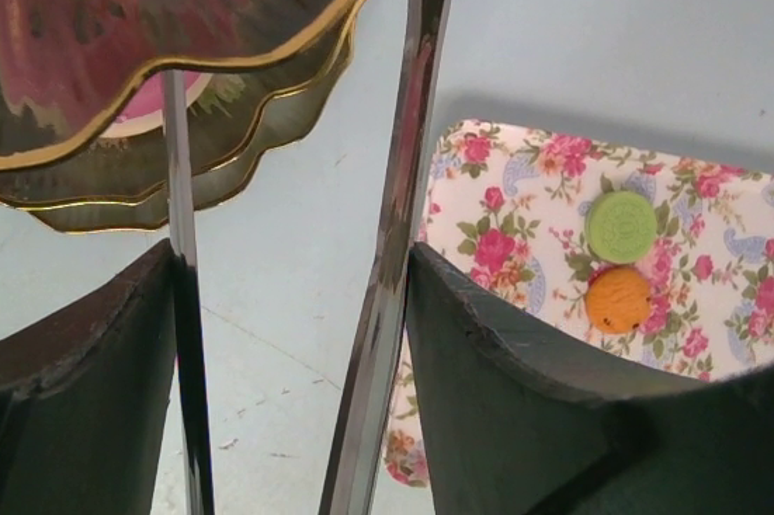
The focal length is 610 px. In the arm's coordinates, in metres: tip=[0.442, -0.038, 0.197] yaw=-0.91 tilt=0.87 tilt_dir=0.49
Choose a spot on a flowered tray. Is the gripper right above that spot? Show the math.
Flowered tray: at (742, 265)
Where the gripper would land: (234, 204)
Offset right in the image ~ 0.329 m
Offset up in the image ~ -0.044 m
Image right, in the arm's axes = (cos(yaw), sin(yaw)) = (cos(-0.91), sin(-0.91)) = (0.614, -0.790)
Image up, in the arm's axes = (-sin(yaw), cos(yaw)) = (0.790, 0.614)
Move = offset right * image right + offset up * image up = 0.329 * (0.614, -0.790) + (-0.044) * (0.790, 0.614) = (0.167, -0.287) m
Target = tip + move = (0.442, -0.038) + (0.167, -0.287) = (0.609, -0.325) m
Length of the move = sqrt(0.167**2 + (-0.287)**2) = 0.332 m
Lined up (within 0.02 m)? 0.332 >= 0.02, so no
